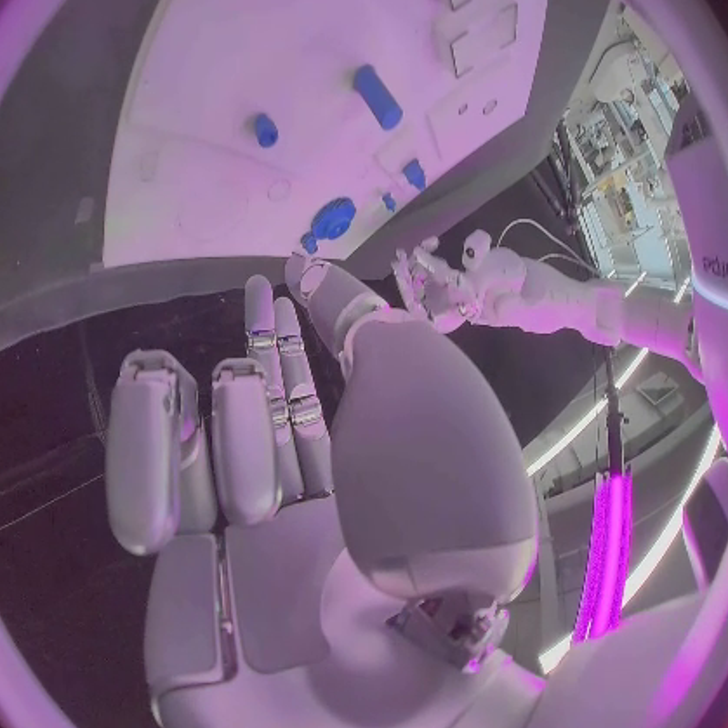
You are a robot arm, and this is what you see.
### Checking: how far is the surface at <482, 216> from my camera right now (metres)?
0.654 metres.

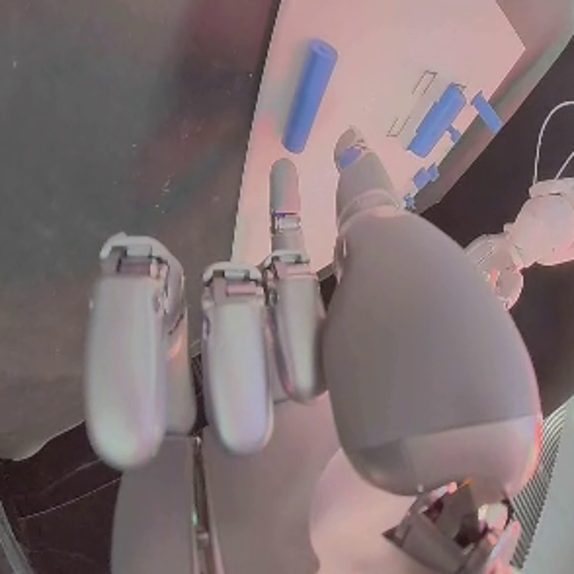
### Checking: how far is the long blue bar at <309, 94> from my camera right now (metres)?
0.108 metres.

